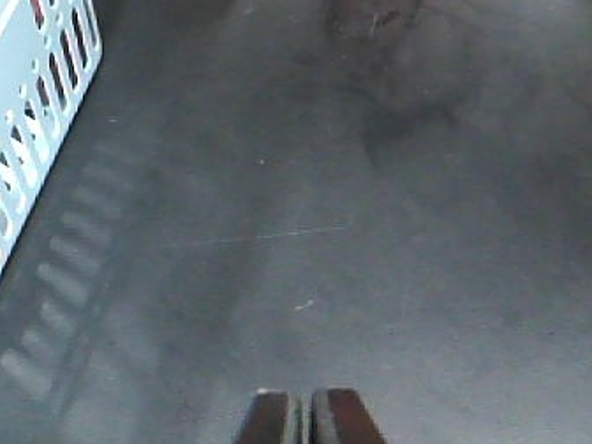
> Need the closer of the spot at pixel x=478, y=199 and the spot at pixel x=418, y=416 to the camera. Tell me briefly.
The spot at pixel x=418, y=416, I think.
> From the camera's point of view, which is nearer: the spot at pixel x=476, y=9 or the basket at x=6, y=178? Answer in a sentence.
That would be the basket at x=6, y=178.
> What's the distance from my viewpoint to the spot at pixel x=545, y=51? Tell me briefly.
About 0.515 metres.
> please estimate depth for the spot at pixel x=293, y=222
Tell me briefly.
0.456 metres, roughly.
> From where this photo was taken, how far away is the spot at pixel x=67, y=157? Answer in a sentence.
I'd estimate 0.484 metres.
> Guess how far the spot at pixel x=347, y=360 is from the lens. Answer in a sentence.
The camera is 0.413 metres from the spot at pixel x=347, y=360.
